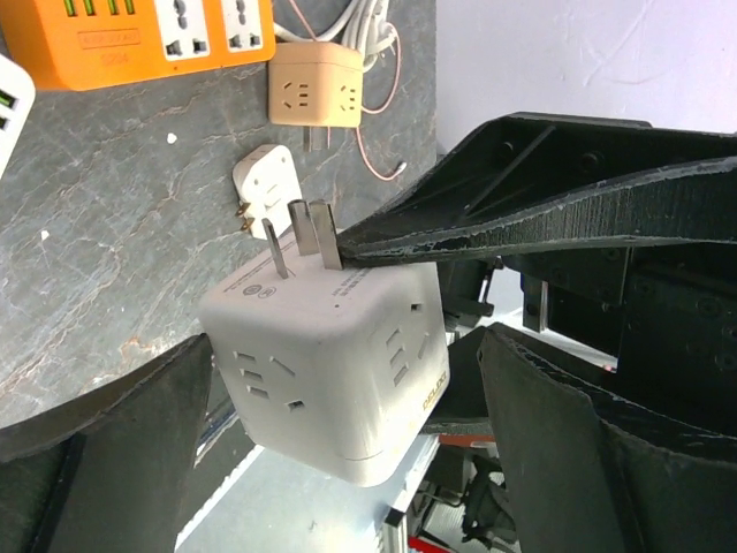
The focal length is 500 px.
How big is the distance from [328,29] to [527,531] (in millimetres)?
430

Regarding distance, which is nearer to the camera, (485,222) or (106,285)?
(485,222)

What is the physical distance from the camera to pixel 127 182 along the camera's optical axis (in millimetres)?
284

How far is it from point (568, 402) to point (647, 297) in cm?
8.7

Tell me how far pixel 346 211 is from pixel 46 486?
0.468 m

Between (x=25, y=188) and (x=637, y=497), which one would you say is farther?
(x=25, y=188)

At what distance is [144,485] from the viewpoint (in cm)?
9.5

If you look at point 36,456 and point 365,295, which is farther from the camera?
point 365,295

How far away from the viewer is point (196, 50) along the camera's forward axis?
27.7cm

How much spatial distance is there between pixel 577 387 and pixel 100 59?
0.242 m

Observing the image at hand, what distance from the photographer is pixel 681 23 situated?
1.904 ft

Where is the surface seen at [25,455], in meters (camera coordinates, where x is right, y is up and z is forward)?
(-0.043, -0.022, 0.060)

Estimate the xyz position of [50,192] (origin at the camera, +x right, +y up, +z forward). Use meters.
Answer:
(-0.161, 0.042, 0.246)

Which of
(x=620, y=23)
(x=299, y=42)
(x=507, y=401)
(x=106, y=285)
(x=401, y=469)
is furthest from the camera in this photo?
(x=401, y=469)

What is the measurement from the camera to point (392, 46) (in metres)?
0.547

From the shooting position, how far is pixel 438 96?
73.8 cm

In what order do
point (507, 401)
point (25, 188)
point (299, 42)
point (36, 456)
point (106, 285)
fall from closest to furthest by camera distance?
1. point (36, 456)
2. point (507, 401)
3. point (25, 188)
4. point (106, 285)
5. point (299, 42)

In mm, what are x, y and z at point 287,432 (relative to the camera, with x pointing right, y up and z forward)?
(-24, -45, 143)

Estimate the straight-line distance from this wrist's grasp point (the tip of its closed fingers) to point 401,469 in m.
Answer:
0.748

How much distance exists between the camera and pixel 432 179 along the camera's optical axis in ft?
0.527

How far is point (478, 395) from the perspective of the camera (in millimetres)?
171

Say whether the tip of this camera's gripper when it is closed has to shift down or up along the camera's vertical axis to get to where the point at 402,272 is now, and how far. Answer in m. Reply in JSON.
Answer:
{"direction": "up", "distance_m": 0.020}

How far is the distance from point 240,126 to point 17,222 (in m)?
0.168

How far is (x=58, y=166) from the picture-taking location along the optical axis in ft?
0.812

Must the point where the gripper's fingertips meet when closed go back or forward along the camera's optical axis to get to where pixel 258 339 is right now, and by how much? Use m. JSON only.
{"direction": "back", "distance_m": 0.020}

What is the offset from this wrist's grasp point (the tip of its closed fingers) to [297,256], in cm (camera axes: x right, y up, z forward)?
(-1.5, 2.5, 0.1)

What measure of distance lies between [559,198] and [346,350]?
67mm
